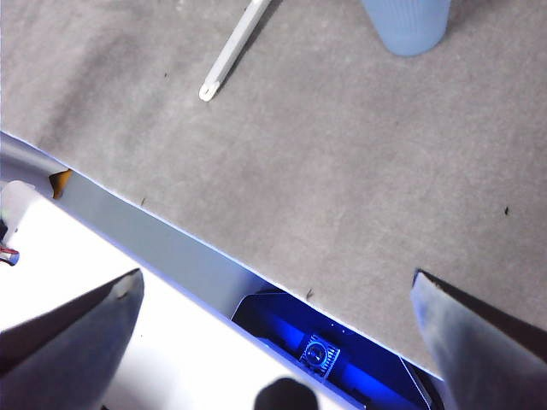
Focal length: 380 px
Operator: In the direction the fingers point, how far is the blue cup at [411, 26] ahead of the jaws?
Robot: 207 mm
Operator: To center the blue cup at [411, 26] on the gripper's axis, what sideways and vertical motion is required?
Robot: right 100 mm and up 92 mm
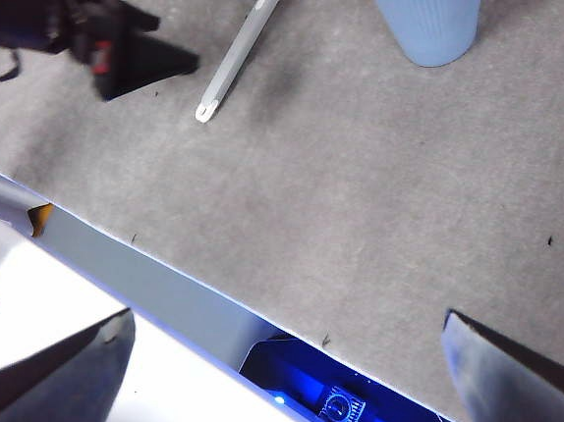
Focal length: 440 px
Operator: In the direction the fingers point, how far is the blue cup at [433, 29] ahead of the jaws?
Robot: 205 mm
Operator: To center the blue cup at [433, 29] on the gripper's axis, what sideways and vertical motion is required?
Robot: right 94 mm and up 92 mm
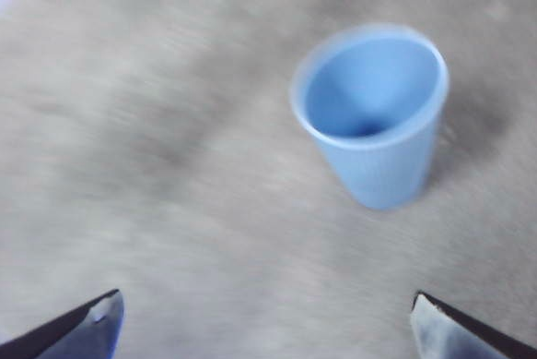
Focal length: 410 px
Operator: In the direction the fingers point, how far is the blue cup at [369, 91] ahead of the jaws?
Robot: 157 mm
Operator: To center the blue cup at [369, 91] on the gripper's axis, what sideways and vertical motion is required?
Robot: right 63 mm and up 53 mm
